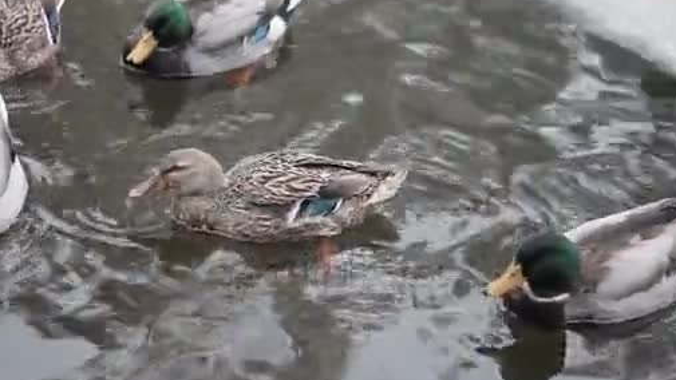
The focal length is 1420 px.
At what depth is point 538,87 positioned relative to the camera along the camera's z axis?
7553 millimetres

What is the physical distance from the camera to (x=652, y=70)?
7.72 metres

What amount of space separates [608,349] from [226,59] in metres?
3.03

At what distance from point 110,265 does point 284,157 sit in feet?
3.15

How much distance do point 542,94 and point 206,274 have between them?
7.64 ft

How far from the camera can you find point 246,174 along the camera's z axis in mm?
6425

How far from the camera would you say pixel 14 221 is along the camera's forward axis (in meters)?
6.27

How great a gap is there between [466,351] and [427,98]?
2101mm

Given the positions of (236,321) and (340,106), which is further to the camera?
(340,106)

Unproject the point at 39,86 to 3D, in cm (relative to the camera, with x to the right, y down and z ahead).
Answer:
(-158, -55, 754)

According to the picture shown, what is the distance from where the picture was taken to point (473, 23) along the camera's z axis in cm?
814

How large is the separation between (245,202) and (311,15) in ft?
7.54

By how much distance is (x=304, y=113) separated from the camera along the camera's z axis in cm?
728

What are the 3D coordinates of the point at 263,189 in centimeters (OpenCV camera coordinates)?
(-33, 0, 632)

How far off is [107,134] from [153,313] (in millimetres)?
1562

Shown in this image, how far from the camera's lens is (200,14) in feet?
25.7

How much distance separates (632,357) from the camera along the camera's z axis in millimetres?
5648

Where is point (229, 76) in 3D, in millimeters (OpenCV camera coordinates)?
(-596, -621, 7817)

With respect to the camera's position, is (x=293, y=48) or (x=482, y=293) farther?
(x=293, y=48)

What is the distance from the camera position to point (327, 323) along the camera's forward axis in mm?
5742
